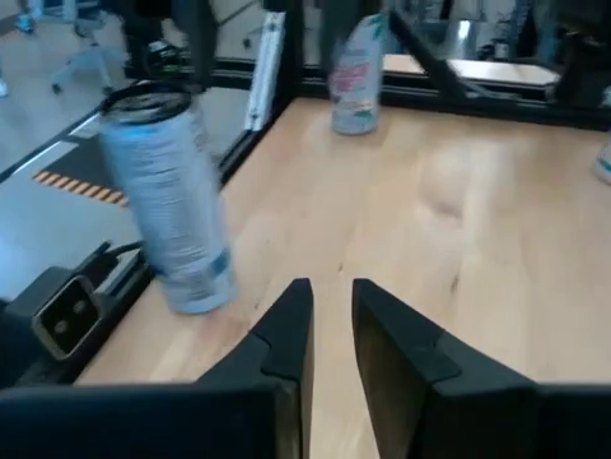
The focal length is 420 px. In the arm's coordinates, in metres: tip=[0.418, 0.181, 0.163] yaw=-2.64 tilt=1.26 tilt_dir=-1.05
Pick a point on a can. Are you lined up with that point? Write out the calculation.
Can: at (167, 203)
Spot straight below the gripper: below the picture
Offset right in the picture ~ -0.087 m
Offset up in the picture ~ 0.124 m
Picture right, in the arm's axes = (cos(yaw), sin(yaw)) = (cos(-2.64), sin(-2.64)) = (-0.877, -0.481)
Picture up, in the arm's axes = (-sin(yaw), cos(yaw)) = (0.481, -0.877)
Move = offset right * picture right + offset up * picture up = -0.087 * (-0.877, -0.481) + 0.124 * (0.481, -0.877) = (0.136, -0.067) m
Goal = tip + move = (0.418, 0.181) + (0.136, -0.067) = (0.554, 0.114) m
Length of the move = sqrt(0.136**2 + (-0.067)**2) = 0.152 m
Lined up (within 0.02 m)? 0.152 >= 0.02, so no
